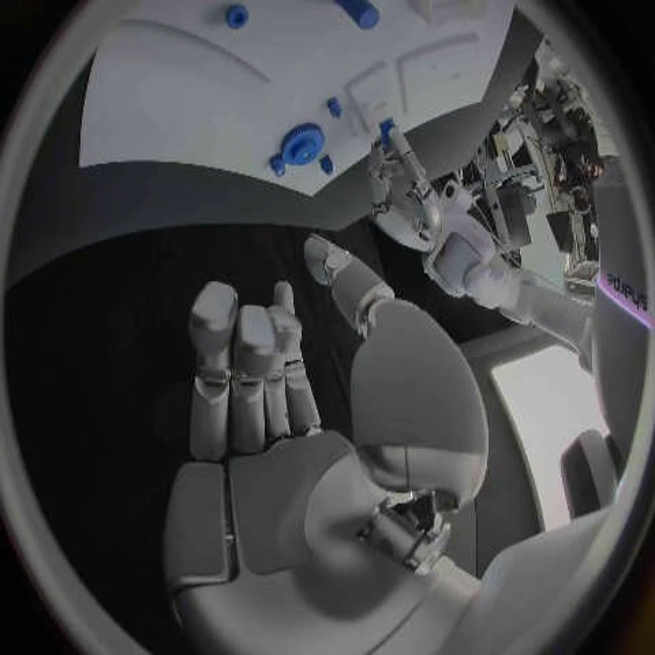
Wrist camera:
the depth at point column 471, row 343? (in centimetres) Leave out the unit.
238
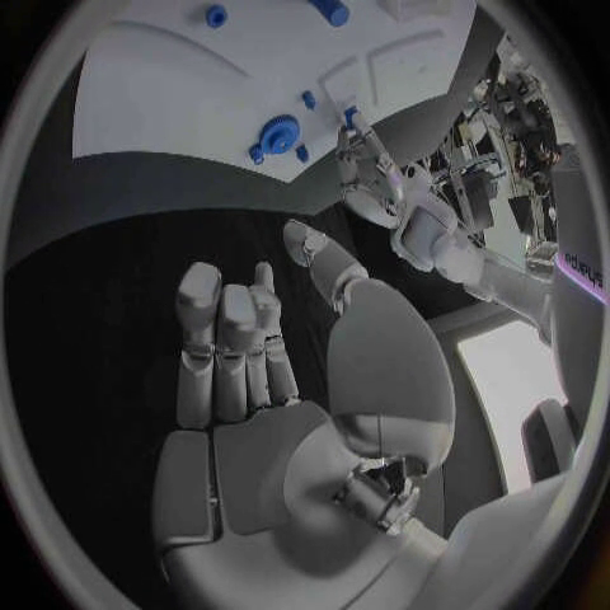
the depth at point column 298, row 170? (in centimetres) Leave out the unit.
34
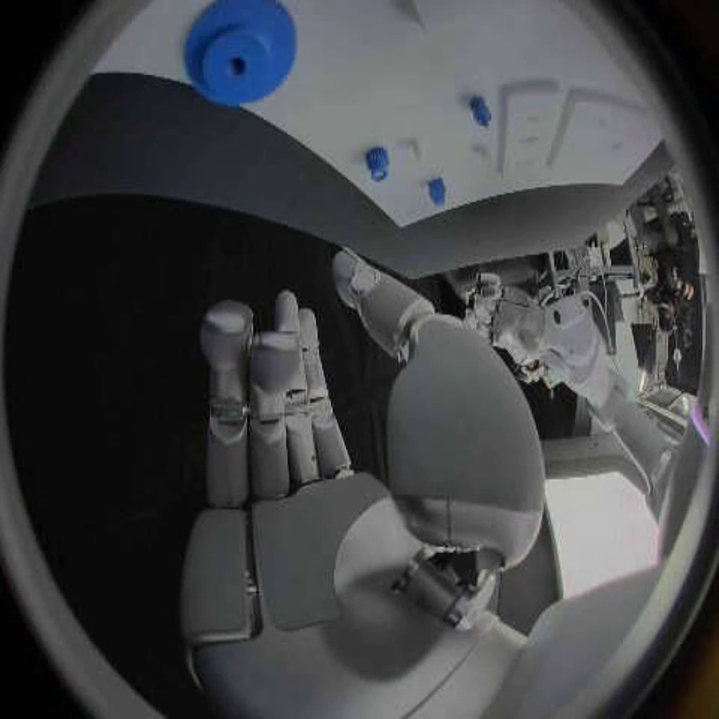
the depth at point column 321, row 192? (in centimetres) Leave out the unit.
21
